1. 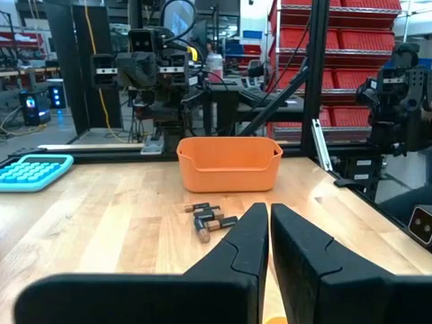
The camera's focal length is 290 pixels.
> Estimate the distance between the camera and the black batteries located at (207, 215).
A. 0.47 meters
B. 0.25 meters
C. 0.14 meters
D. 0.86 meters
A.
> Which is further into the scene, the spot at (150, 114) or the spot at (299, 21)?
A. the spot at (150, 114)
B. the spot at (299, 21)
B.
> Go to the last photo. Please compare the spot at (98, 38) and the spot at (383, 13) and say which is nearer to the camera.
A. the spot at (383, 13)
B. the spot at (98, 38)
A.
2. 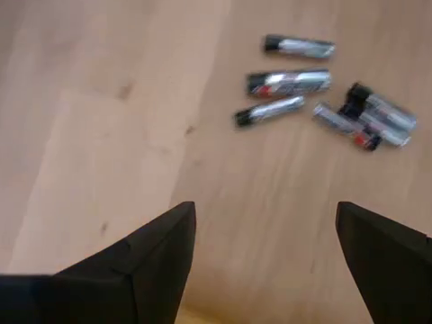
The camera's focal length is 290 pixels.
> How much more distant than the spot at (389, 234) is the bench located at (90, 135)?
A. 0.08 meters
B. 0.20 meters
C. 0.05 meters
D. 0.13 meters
D.
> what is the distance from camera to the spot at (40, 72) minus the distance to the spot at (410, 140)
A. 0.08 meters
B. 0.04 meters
B.
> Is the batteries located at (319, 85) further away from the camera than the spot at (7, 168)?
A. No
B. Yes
A.
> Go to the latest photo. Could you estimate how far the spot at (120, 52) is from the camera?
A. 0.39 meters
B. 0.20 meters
B.
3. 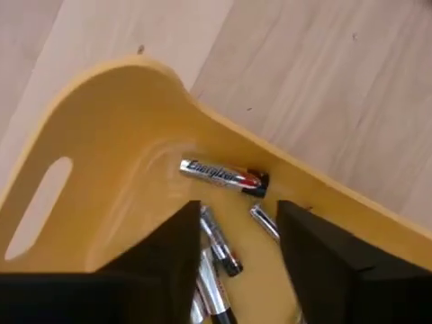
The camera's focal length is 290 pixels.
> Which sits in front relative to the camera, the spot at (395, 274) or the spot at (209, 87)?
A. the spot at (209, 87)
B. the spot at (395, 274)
B.
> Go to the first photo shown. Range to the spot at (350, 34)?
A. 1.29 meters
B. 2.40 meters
B.
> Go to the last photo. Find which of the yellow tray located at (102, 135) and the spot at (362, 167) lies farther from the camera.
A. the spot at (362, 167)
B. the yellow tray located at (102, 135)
A.
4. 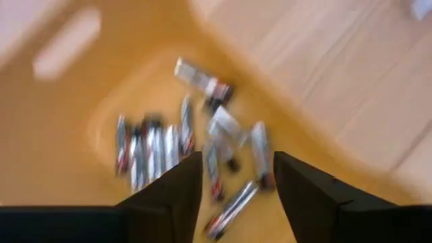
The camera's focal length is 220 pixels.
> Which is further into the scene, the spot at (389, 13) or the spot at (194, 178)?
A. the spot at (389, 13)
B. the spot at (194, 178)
A.
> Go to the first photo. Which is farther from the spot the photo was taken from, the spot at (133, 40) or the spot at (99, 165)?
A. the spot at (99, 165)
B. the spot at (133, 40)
A.
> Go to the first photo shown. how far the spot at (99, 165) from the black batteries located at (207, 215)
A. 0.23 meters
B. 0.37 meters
B.
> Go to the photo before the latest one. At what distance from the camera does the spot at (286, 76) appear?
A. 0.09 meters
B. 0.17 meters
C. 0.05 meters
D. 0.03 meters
B.
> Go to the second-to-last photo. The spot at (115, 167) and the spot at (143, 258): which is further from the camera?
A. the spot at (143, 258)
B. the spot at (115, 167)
B.
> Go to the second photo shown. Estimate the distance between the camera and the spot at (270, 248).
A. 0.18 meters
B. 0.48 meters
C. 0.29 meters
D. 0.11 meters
A.
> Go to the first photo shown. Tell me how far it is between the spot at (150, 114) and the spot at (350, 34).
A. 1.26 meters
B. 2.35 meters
B.
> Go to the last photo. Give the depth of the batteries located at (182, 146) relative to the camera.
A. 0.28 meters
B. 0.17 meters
B.
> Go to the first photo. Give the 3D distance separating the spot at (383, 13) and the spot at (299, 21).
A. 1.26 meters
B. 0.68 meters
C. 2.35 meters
B.
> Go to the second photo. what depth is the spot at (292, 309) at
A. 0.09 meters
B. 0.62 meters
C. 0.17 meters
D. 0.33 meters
C.
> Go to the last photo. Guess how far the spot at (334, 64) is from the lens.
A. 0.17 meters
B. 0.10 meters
A.
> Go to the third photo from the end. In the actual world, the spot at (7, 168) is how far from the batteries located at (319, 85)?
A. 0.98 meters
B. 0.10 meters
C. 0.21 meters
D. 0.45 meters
C.
